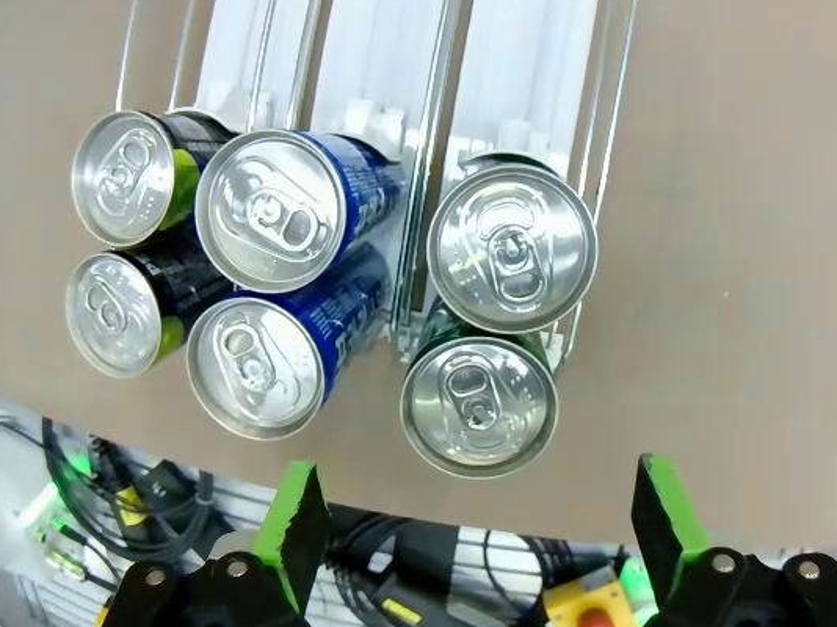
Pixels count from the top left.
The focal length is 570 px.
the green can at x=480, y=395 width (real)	2.0 inches
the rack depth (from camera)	11.5 inches
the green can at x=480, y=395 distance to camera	7.1 inches
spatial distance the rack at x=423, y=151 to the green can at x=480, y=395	6.2 inches
